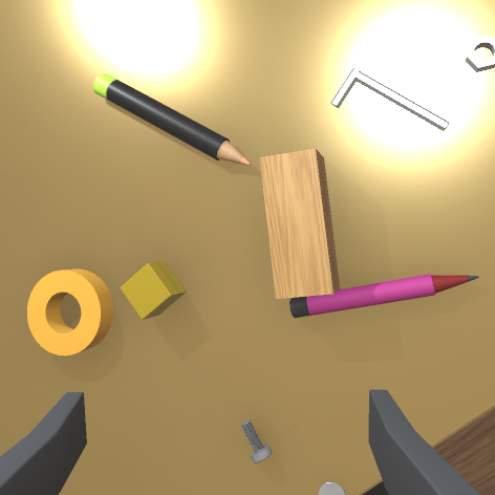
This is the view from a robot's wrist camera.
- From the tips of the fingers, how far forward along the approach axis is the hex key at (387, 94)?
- About 23.4 centimeters.
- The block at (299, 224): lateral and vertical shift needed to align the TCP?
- 3.7 centimeters to the right and 2.4 centimeters up.
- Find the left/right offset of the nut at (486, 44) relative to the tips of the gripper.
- 16.1 centimeters to the right.
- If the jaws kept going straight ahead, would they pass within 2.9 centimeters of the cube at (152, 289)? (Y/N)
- N.
